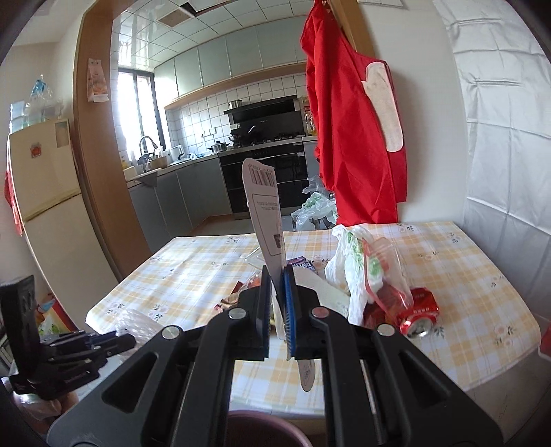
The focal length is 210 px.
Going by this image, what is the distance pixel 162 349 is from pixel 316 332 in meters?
0.057

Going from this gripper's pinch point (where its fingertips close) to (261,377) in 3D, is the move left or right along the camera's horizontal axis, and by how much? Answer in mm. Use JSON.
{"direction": "left", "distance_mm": 25}

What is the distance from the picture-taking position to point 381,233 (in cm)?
62.4

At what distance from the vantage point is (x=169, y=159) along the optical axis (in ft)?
8.000

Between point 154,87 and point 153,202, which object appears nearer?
point 153,202

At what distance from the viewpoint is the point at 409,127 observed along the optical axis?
532 millimetres

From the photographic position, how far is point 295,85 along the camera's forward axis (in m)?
2.175

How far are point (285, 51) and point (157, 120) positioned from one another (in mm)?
1908

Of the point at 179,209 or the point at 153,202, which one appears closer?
the point at 153,202

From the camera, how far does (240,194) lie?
7.497ft

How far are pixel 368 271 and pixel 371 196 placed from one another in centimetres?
40.5

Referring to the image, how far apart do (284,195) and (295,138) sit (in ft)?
1.969

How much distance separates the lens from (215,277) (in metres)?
0.581

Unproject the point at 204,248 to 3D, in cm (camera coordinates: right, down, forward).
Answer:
(-27.0, 10.8, 77.1)

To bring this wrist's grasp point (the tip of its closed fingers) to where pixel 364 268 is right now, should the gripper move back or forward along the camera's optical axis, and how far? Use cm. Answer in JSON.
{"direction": "forward", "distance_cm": 18.2}

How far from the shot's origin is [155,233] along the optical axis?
157.2 cm

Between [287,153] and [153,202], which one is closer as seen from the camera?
[153,202]

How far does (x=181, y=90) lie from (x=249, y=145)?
4.040 feet

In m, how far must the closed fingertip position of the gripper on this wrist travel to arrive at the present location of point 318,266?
0.444

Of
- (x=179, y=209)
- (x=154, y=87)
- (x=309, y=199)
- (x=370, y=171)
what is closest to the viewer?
(x=370, y=171)

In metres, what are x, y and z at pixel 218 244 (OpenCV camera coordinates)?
(-0.218, 0.091, 0.783)

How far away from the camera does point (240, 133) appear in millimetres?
2243

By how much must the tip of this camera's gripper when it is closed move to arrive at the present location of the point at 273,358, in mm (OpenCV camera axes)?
(-5, 205, 184)

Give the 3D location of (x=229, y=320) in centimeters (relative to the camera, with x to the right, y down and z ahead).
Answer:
(-1.8, 3.8, 7.3)

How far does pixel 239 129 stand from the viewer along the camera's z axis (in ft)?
7.715

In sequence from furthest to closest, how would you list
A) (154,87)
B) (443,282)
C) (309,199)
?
1. (154,87)
2. (309,199)
3. (443,282)

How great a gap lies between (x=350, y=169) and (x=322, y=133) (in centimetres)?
14.1
